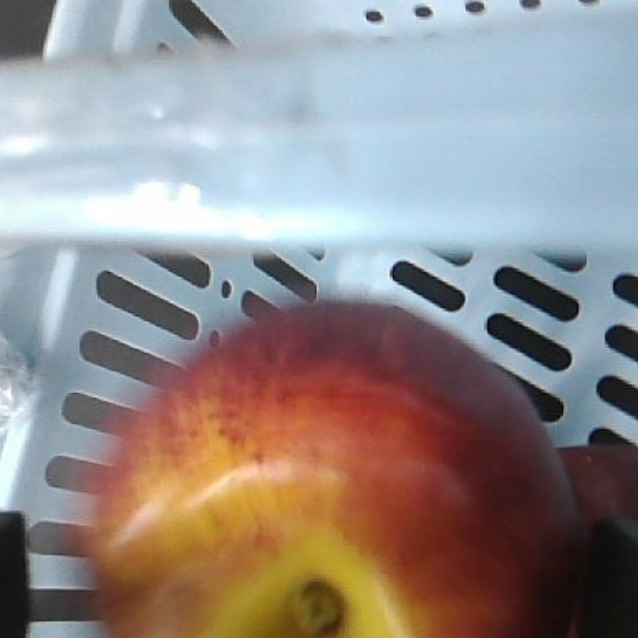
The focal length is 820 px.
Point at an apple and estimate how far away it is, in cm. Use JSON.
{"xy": [337, 544], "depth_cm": 9.6}
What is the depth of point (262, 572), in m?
0.111
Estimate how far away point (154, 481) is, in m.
0.110
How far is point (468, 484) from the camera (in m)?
0.097
